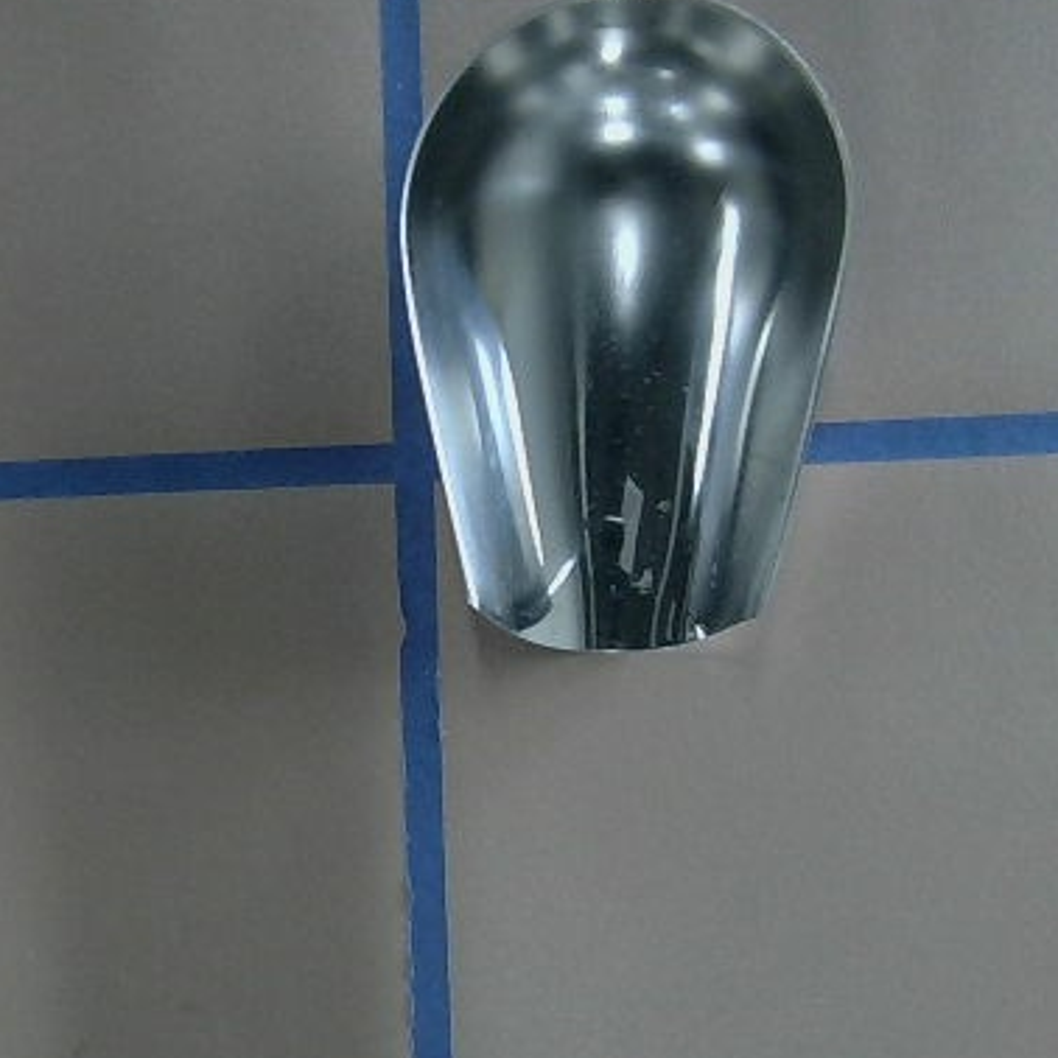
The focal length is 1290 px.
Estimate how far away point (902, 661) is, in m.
0.318
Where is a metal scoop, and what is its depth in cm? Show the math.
Location: (622, 208)
Edges: (407, 281), (838, 281)
Size in pixels = 838 − 407 = 431 px
Physical size ≈ 9.5 cm
Distance from the camera = focal length × physical size ÷ size in pixels = 1290 × 9.5 ÷ 431 = 28.4 cm
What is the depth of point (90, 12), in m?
0.335
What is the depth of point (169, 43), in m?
0.333
